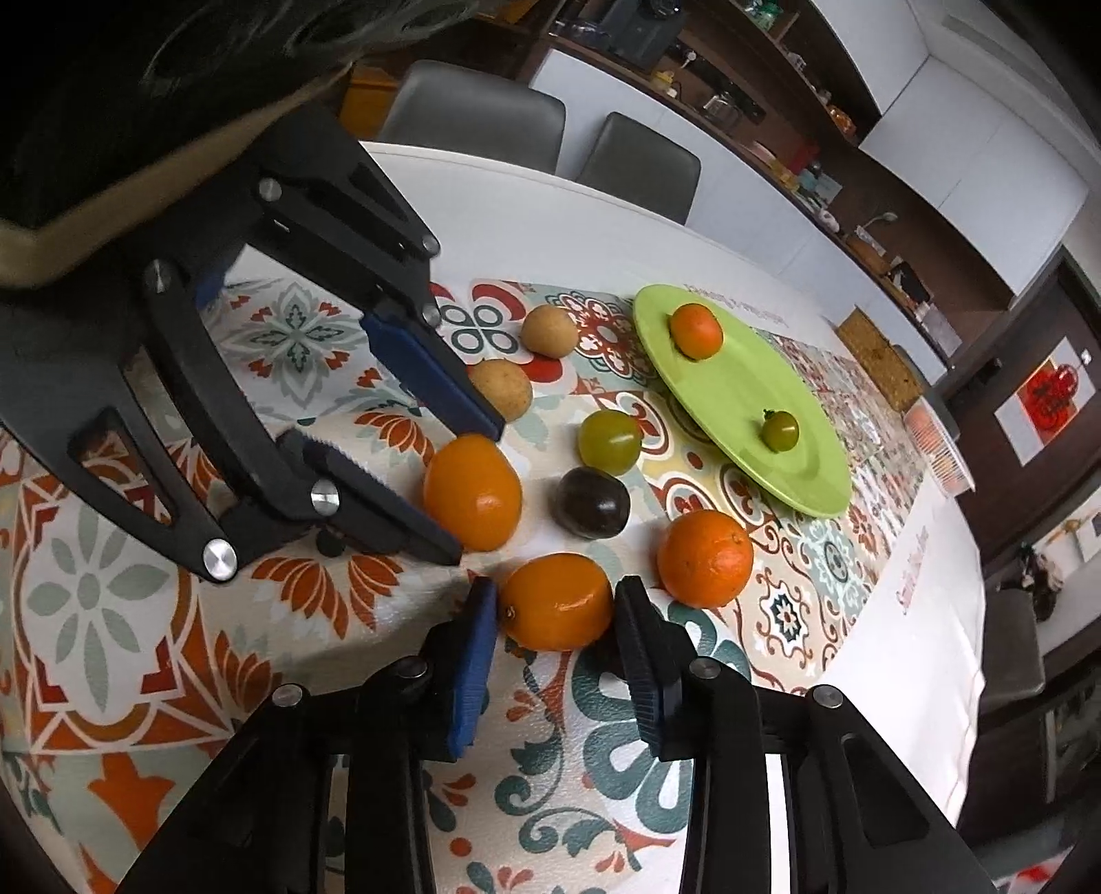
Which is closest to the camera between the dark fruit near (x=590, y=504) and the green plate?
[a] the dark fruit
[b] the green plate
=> [a]
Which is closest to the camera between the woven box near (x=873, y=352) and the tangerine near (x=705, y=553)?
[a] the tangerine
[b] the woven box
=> [a]
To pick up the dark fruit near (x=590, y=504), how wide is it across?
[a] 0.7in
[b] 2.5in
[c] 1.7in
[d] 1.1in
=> [d]
